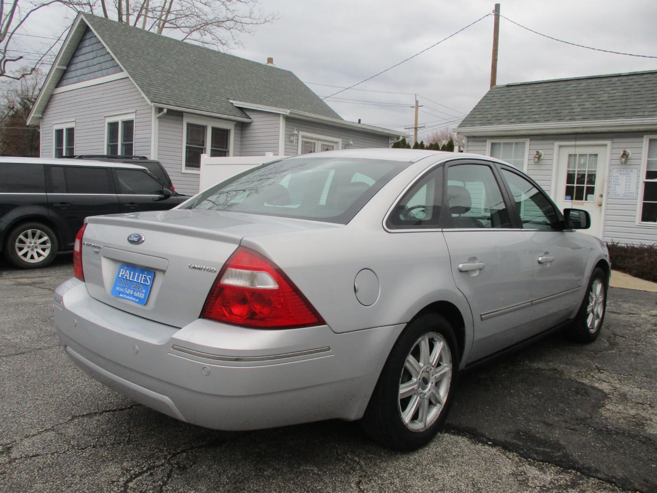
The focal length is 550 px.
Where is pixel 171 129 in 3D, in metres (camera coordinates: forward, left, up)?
(14.91, 4.27, 3.17)

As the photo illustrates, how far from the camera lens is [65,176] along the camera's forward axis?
8328 millimetres

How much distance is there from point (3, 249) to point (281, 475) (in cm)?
700

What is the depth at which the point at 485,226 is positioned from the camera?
11.1 ft

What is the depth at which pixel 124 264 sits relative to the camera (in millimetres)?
2602

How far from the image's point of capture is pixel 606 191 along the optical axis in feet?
37.1

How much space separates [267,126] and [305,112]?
1.68 m

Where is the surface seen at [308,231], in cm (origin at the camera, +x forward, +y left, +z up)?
(238, 9, 7)

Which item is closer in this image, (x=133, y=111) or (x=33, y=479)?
(x=33, y=479)

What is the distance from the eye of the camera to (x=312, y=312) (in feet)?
7.27

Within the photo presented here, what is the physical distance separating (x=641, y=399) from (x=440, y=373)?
171 cm

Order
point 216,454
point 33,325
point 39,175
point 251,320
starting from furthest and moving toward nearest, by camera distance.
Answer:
1. point 39,175
2. point 33,325
3. point 216,454
4. point 251,320

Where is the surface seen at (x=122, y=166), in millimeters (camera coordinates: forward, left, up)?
(9000, 3381, 1307)

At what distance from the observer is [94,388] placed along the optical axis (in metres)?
3.47

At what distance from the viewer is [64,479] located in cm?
240

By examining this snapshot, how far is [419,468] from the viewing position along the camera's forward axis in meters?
2.60

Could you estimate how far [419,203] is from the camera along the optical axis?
2.97m

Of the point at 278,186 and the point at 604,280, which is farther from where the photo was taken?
the point at 604,280

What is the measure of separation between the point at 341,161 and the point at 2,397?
8.15 feet

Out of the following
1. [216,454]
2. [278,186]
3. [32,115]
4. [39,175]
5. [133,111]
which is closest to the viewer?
[216,454]

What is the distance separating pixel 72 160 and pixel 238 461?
728 cm

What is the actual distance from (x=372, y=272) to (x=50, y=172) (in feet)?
23.9

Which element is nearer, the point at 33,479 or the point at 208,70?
the point at 33,479
